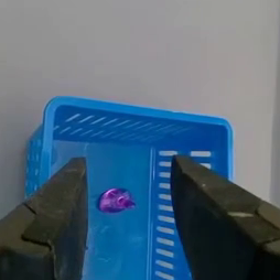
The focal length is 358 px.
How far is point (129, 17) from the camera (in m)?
0.24
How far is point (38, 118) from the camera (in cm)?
20.5
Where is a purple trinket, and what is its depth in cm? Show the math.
Position in the image: (117, 199)
Edge pixels: (98, 201), (132, 201)
Size in pixels = 132 - 98 = 34 px
Actual size: about 2.2 cm
Distance from the camera = focal length * actual size / size in pixels = 358 * 2.2 / 34 = 23.2 cm
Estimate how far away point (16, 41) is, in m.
0.20
